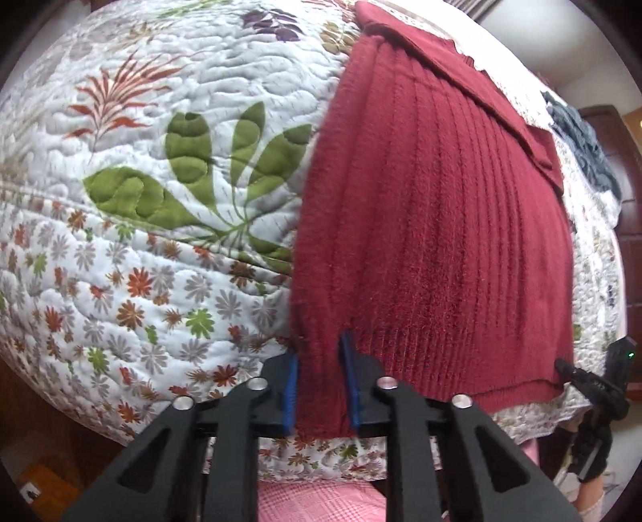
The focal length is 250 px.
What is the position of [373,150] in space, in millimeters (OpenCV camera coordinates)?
(32, -74, 134)

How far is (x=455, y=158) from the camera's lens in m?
0.165

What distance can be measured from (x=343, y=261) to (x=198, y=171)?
88 mm

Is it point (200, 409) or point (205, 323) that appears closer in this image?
point (200, 409)

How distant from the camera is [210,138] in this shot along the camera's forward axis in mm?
108

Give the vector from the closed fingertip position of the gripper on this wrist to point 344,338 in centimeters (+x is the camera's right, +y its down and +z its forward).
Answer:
(1.1, -0.6, -2.2)

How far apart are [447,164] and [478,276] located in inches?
3.48

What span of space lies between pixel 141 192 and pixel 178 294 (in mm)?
56

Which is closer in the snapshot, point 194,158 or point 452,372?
point 194,158

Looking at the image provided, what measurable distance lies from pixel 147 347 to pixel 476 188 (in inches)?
9.89

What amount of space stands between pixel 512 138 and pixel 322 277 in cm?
37.6

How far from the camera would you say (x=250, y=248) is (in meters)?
0.115

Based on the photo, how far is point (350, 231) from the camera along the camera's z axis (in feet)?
0.404

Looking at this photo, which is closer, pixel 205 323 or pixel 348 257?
pixel 205 323

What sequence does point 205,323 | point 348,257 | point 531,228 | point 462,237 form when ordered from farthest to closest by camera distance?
point 531,228 > point 462,237 > point 348,257 > point 205,323

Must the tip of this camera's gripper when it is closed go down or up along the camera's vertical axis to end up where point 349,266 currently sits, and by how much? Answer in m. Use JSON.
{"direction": "up", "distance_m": 0.038}

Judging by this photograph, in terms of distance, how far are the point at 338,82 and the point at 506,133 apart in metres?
0.286

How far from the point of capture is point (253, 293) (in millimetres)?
113

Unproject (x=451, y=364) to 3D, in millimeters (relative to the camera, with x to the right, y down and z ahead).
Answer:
(87, 60, 140)

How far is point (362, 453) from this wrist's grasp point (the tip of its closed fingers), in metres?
0.090

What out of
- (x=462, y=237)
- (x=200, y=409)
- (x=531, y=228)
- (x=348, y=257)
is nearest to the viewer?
(x=200, y=409)

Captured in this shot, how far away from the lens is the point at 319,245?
0.115 m

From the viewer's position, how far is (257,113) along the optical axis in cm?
11.5

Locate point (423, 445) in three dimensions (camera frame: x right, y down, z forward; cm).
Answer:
(2.6, 4.4, 4.7)

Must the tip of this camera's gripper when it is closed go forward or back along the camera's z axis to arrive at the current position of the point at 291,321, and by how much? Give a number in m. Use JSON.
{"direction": "back", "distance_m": 0.020}

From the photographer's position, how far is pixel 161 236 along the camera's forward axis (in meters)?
0.097

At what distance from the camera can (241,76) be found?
0.374 ft
